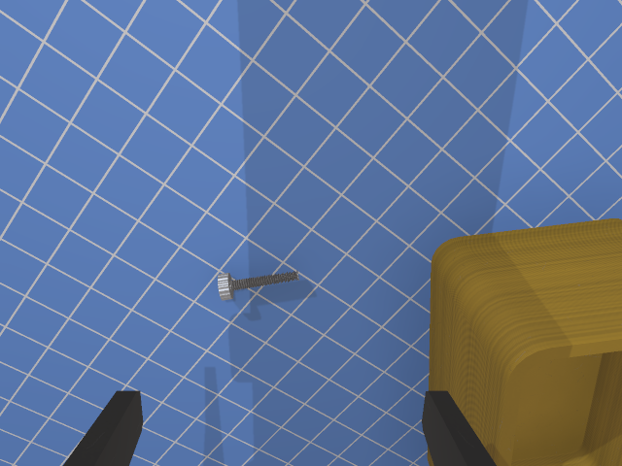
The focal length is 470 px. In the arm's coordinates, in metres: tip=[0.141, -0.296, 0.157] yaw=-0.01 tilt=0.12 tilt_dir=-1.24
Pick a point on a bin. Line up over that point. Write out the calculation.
Bin: pixel (526, 323)
Going straight down, the gripper lands at: (278, 241)
Error right in the picture ≈ 0.081 m
Error up in the picture ≈ 0.002 m
Picture right, in the arm's axes = (cos(yaw), sin(yaw)) = (cos(-0.01), sin(-0.01)) = (1.000, -0.010)
Picture up, in the arm's axes = (-sin(yaw), cos(yaw)) = (0.010, 1.000)
Move = error right · picture right + error up · picture up = 0.081 · (1.000, -0.010) + 0.002 · (0.010, 1.000) = (0.081, 0.001) m
Target = tip + move = (0.141, -0.296) + (0.081, 0.001) = (0.222, -0.295) m
Length of the move = √(0.081² + 0.001²) = 0.081 m
Lined up before the move (within 0.02 m)? 0.081 ≥ 0.02, so no
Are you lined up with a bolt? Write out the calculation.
Bolt: pixel (249, 282)
Going straight down, the gripper lands at: (278, 241)
Error right in the picture ≈ -0.013 m
Error up in the picture ≈ -0.017 m
Picture right, in the arm's axes = (cos(yaw), sin(yaw)) = (cos(-0.01), sin(-0.01)) = (1.000, -0.010)
Picture up, in the arm's axes = (-sin(yaw), cos(yaw)) = (0.010, 1.000)
Move = error right · picture right + error up · picture up = -0.013 · (1.000, -0.010) + (-0.017) · (0.010, 1.000) = (-0.013, -0.017) m
Target = tip + move = (0.141, -0.296) + (-0.013, -0.017) = (0.128, -0.313) m
Length of the move = √((-0.013)² + (-0.017)²) = 0.021 m
Lined up (within 0.02 m)? 0.021 ≥ 0.02, so no
